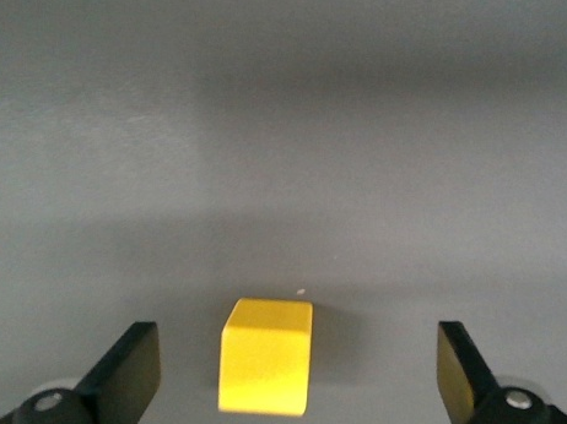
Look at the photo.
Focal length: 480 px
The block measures 2 inches across.
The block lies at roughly 11 inches from the camera.
